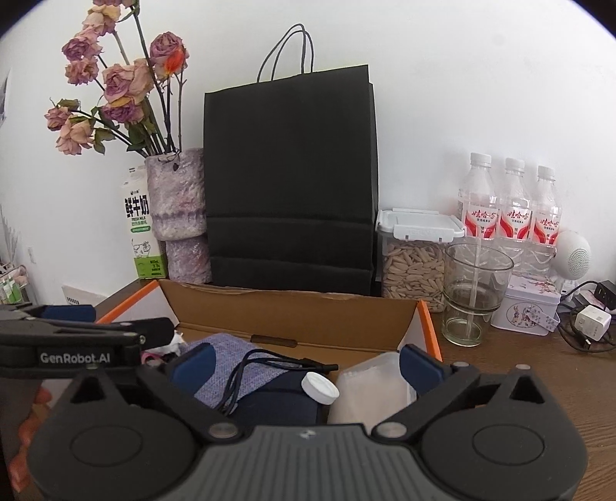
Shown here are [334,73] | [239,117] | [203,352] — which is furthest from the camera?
[239,117]

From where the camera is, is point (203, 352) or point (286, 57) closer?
point (203, 352)

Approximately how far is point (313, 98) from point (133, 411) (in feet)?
1.196

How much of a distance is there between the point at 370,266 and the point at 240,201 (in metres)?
0.204

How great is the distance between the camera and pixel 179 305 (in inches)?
13.93

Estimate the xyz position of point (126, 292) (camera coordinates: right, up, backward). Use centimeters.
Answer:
(-35.9, -2.8, -48.2)

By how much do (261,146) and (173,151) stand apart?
15.6 centimetres

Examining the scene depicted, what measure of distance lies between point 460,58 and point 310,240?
388mm

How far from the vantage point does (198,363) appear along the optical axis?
107 millimetres

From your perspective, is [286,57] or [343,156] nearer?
[343,156]

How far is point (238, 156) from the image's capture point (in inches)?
14.57

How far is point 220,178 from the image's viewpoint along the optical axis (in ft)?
1.280

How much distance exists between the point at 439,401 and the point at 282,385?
16.0cm

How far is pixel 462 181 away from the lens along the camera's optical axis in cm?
38.8

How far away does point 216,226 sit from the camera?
42.0 centimetres

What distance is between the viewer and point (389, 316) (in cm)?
29.0

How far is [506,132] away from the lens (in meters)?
0.330

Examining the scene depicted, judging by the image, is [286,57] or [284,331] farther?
[286,57]

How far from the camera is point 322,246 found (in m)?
0.381

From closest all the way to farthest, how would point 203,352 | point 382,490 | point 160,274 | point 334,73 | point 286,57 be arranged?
point 382,490, point 203,352, point 334,73, point 286,57, point 160,274

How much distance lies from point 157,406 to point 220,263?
15.48 inches

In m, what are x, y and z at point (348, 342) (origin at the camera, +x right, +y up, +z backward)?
(0.044, -0.073, -0.316)

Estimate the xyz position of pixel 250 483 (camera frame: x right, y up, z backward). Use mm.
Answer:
(-10, -35, -40)
